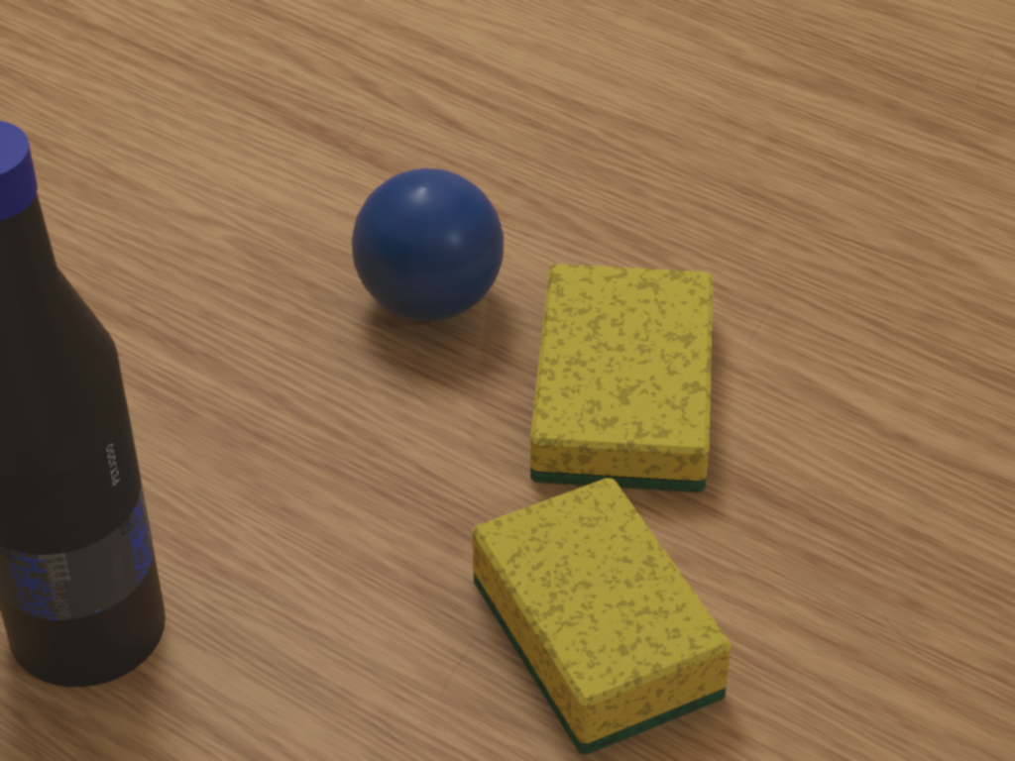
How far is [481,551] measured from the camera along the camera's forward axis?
2.612ft

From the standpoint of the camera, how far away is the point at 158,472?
86.4 centimetres

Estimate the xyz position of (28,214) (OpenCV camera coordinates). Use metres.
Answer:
(-0.150, -0.052, 0.654)

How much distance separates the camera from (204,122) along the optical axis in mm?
1033

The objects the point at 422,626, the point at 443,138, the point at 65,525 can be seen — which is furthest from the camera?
the point at 443,138

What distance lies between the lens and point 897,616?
808 millimetres

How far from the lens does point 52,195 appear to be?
0.993 meters

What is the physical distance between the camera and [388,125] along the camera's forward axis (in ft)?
3.383

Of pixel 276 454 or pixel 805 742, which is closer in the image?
pixel 805 742

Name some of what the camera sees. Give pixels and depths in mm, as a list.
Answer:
- ball (427, 244): 882 mm

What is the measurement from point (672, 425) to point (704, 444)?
0.053 ft

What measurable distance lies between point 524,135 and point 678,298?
6.44 inches

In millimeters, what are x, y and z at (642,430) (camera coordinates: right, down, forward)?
(55, 20, 845)

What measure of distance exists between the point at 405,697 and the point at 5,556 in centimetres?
15.6

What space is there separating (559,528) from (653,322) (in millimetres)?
130

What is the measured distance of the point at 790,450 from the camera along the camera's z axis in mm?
872

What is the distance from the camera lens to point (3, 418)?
687 millimetres

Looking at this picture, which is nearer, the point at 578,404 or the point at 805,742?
the point at 805,742
